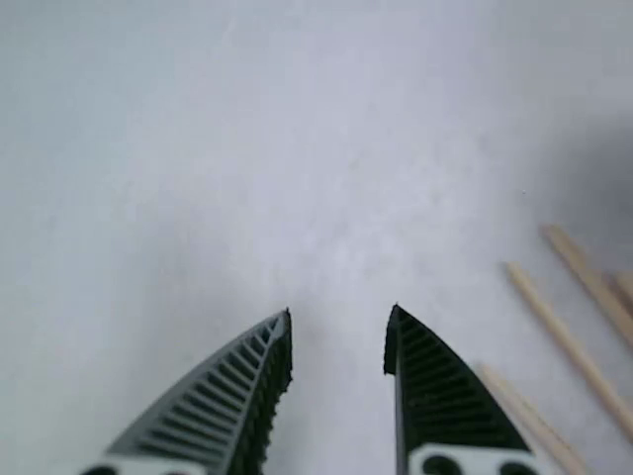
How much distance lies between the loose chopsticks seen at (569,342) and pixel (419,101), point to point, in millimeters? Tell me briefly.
Close to 135 mm.
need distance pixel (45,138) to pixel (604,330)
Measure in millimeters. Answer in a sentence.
My estimate is 327 mm.
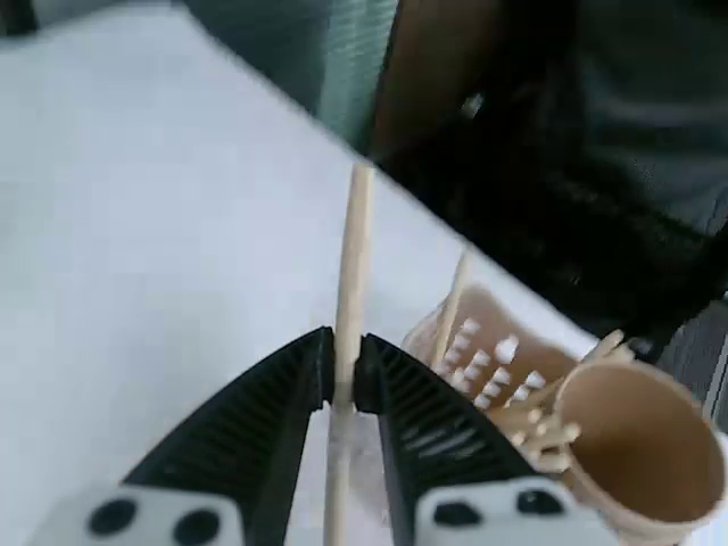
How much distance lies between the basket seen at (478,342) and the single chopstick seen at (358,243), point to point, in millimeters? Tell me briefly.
Close to 174 mm.
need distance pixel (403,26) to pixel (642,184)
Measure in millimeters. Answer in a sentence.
My estimate is 611 mm.
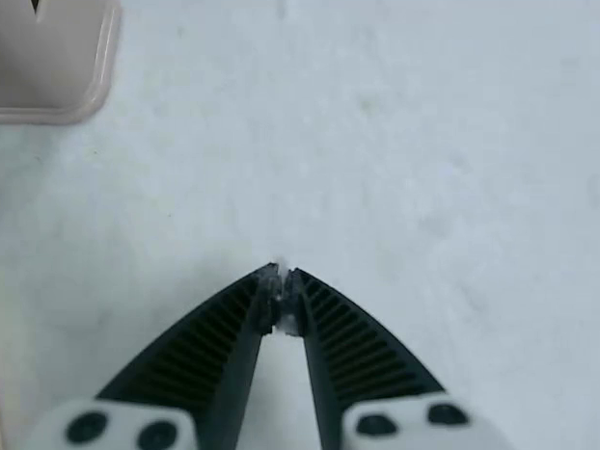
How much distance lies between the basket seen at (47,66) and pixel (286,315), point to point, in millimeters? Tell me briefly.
Close to 130 mm.
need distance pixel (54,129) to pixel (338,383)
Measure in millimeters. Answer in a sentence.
My estimate is 169 mm.
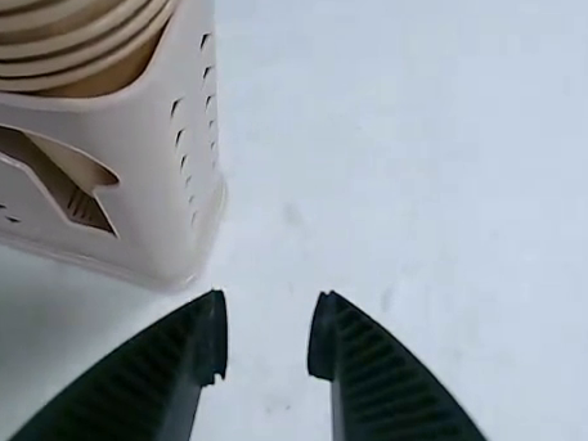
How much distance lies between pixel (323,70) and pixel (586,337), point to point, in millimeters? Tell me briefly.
Close to 202 mm.
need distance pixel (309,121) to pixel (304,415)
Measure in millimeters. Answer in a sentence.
My estimate is 162 mm.
